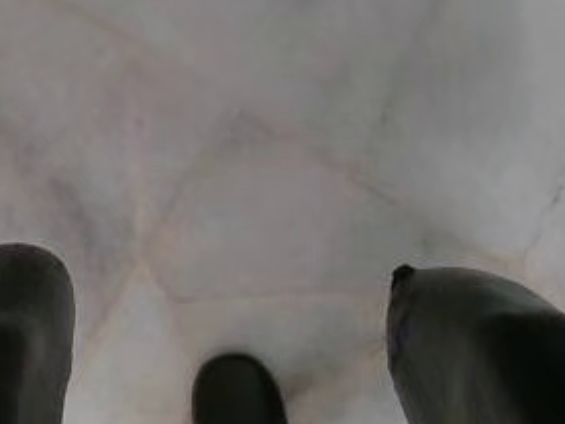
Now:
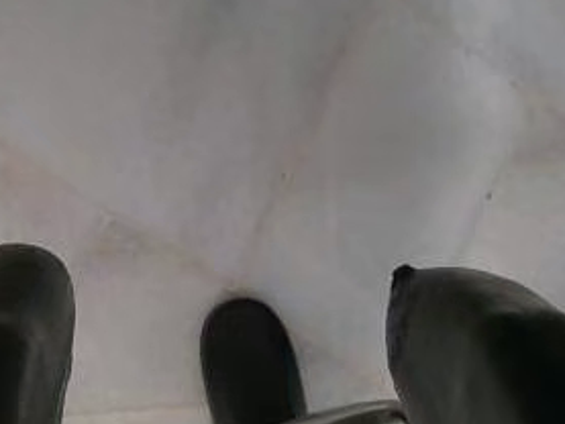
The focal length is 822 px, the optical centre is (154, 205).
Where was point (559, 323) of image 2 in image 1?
on the gripper
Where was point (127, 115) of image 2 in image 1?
[253, 10]
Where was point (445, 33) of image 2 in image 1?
out of view
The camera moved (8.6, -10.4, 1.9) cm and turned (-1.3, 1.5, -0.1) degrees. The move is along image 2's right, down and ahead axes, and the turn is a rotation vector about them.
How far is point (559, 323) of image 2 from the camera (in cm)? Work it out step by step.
Same point in image 1: it moves with the camera, so can't triangulate
Estimated depth ≈ 8.0 cm
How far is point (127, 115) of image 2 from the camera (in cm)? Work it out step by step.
Same point in image 1: (253, 10)
Lens distortion: small
Without the rotation = (253, 10) rotated by (1.3, -1.5, 0.1) degrees = (232, -9)
Disparity in y = -9 − 115 = -124 px
Pixels from centre = -9 − 205 = -214 px
Depth = (focal length × move down − pixels from centre × move ahead) ÷ disparity = (822 × (-10.4) − (-214) × 1.9) ÷ (-124) = (-8548.8 − (-406.6)) ÷ (-124) = -8142.2 ÷ (-124) = 65.7 cm
